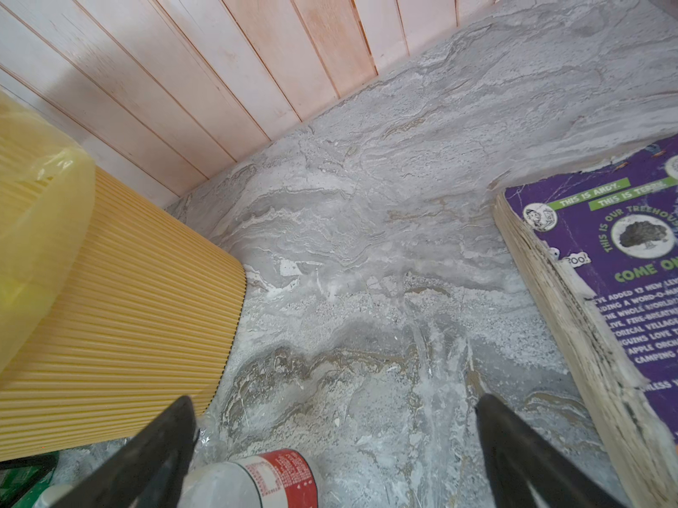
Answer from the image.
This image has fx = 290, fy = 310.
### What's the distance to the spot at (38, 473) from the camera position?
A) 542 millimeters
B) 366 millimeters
B)

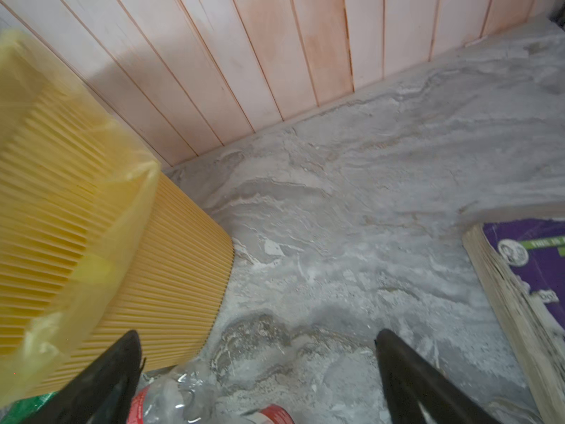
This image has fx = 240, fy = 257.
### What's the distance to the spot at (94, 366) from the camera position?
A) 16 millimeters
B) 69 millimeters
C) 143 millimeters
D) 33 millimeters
B)

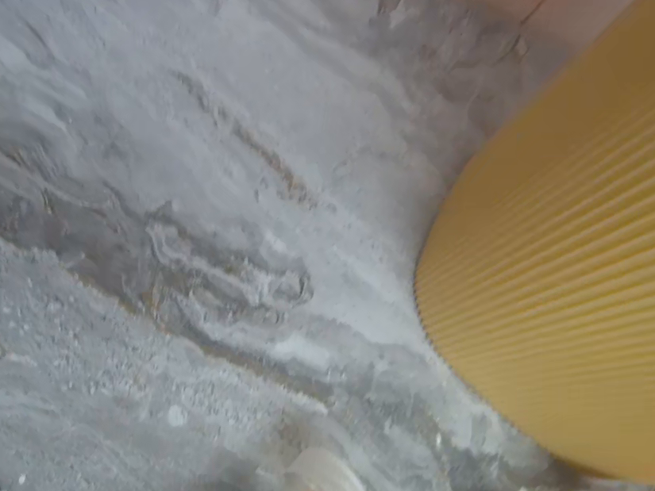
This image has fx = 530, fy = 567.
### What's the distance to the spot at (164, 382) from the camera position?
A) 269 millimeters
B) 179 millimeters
A)

